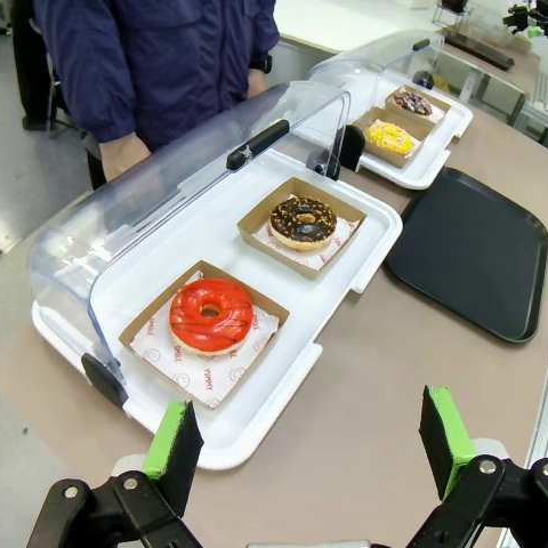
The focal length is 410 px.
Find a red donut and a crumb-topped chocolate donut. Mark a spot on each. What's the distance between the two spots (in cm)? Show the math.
Red donut: at (211, 311), depth ~ 45.5 cm
Crumb-topped chocolate donut: at (303, 223), depth ~ 56.3 cm
Offset in the image plane ~ 15.7 cm
Depth offset = 56.3 - 45.5 = 10.8 cm
Distance = sqrt(offset in the image plane**2 + depth offset**2) = sqrt(15.7**2 + 10.8**2) = 19.1 cm
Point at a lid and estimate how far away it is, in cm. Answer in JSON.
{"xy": [295, 120], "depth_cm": 46.0}
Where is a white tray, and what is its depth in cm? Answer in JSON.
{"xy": [234, 427], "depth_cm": 40.7}
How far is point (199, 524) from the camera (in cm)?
34.6
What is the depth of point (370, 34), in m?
1.156
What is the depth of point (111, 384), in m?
0.363
